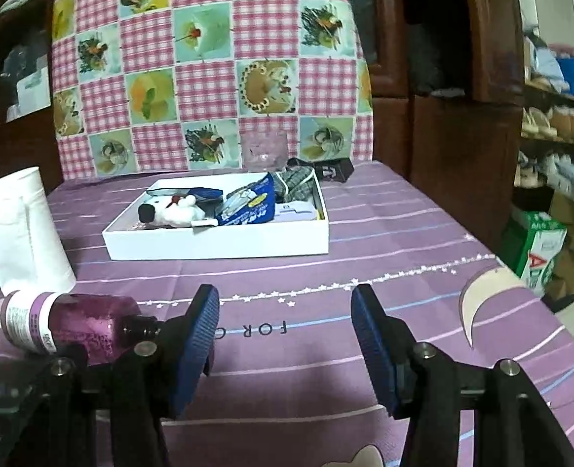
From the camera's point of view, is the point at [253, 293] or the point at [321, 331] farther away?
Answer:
The point at [253, 293], I'd say.
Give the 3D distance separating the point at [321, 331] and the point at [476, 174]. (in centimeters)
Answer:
It comes to 71.1 cm.
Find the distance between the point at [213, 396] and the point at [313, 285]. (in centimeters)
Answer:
It comes to 14.0 cm.
